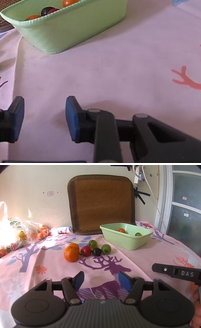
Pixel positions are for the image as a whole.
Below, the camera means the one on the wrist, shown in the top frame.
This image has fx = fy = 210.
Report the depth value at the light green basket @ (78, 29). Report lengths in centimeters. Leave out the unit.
25.0
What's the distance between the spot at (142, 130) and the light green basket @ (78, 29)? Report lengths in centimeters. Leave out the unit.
18.9
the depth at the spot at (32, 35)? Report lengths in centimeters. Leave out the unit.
23.6
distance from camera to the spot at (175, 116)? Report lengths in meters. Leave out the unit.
0.151
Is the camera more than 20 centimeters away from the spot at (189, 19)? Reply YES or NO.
YES
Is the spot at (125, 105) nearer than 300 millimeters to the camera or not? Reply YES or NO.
YES
